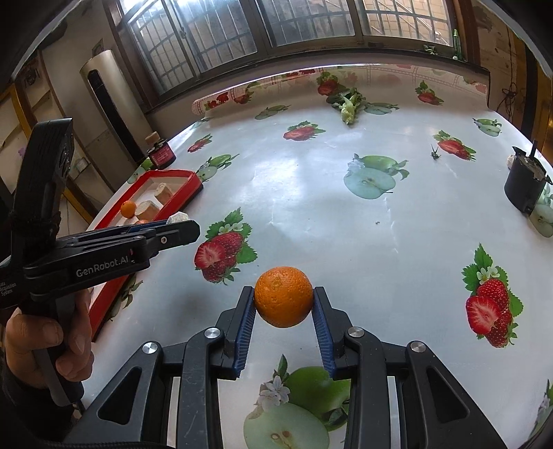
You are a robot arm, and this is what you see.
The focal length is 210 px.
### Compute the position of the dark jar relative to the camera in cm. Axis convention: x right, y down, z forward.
(-28.3, -19.7, 40.9)

